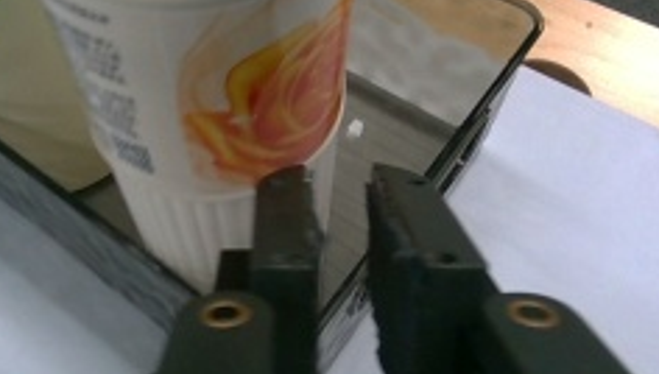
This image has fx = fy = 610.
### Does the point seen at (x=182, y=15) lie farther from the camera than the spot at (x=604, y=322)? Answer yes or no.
No

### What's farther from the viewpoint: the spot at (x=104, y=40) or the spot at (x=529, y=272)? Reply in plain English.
Farther: the spot at (x=529, y=272)

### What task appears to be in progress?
A gripper appears to be reaching toward the contents of a tray.

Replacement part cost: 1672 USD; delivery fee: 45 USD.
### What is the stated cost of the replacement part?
The stated cost of the replacement part is 1672 USD.

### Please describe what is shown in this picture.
The picture shows a dark gripper in front of a dark-edged tray, which holds a white ridged container decorated with an orange and red flame-like design.

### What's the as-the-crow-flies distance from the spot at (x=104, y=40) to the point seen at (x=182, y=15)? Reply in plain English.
I'd say 0.015m.

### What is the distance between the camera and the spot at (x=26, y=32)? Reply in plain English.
The depth is 0.177m.

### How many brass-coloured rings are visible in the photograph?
There are two brass-coloured rings.

